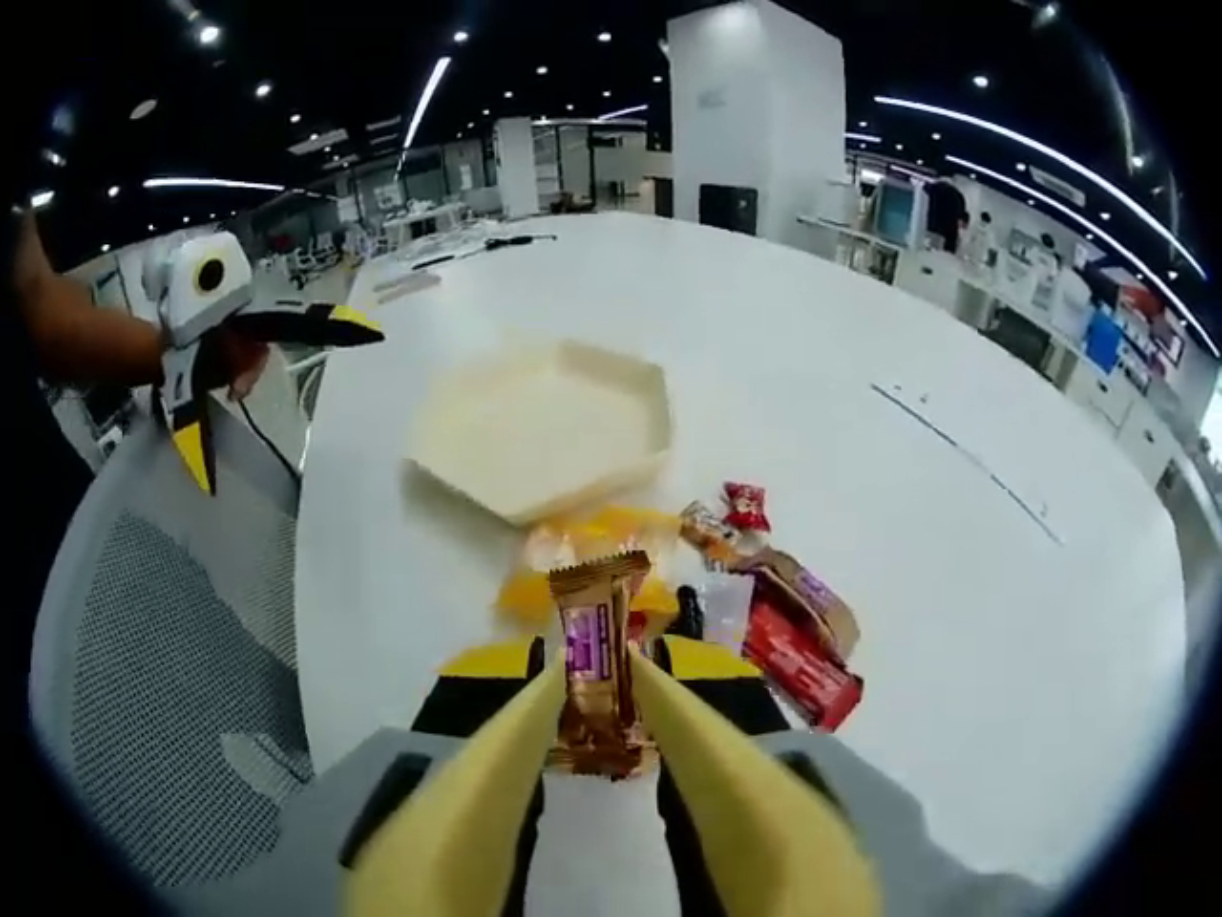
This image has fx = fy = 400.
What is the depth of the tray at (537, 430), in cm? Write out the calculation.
True size ~ 20.4 cm
Edge pixels: (419, 465), (665, 393)
Size in pixels = sqrt((665 - 419)**2 + (465 - 393)**2) = 256 px
Depth = focal length * true size / size in pixels = 400 * 20.4 / 256 = 31.9 cm
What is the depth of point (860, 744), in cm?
13.5
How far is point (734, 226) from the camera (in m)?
2.285
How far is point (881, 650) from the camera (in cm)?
17.3
